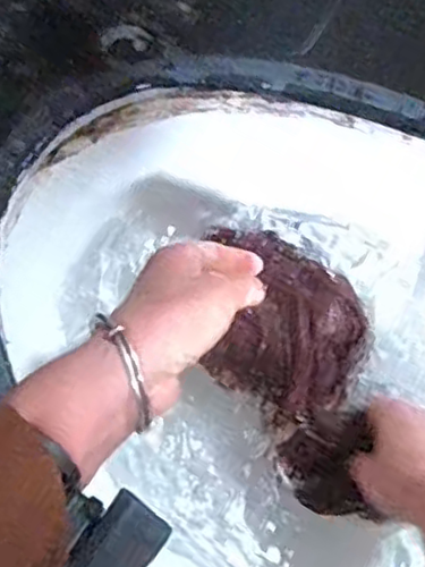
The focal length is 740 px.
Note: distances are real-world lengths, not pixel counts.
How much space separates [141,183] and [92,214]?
0.041 metres

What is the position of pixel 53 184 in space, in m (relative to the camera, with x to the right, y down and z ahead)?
(-0.105, -0.066, 0.487)

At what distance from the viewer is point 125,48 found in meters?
0.448

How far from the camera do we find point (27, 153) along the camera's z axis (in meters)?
0.444

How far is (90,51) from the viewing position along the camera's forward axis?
451 mm

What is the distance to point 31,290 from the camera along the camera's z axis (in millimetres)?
517

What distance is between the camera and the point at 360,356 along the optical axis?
52.3cm

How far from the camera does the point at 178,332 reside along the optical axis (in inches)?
13.92

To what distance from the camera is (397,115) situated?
0.446m

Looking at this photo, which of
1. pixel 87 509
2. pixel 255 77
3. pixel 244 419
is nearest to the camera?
pixel 87 509

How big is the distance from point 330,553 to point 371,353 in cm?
13.2

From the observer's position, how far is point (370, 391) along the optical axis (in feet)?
1.702

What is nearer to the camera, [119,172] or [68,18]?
[68,18]

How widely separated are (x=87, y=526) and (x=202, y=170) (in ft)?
0.930

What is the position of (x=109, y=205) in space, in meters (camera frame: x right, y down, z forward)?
(-0.073, -0.055, 0.522)

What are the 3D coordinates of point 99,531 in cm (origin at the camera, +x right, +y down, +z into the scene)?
(-4.9, 10.6, 33.0)

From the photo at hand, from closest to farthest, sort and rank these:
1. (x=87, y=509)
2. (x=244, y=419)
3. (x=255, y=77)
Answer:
(x=87, y=509)
(x=255, y=77)
(x=244, y=419)

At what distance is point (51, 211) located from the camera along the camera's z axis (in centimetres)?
49.7

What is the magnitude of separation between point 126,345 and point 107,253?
0.206 m

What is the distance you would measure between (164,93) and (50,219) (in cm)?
11.9

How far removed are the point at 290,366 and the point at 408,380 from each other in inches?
3.34

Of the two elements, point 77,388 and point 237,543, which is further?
point 237,543

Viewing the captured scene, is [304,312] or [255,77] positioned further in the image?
[304,312]
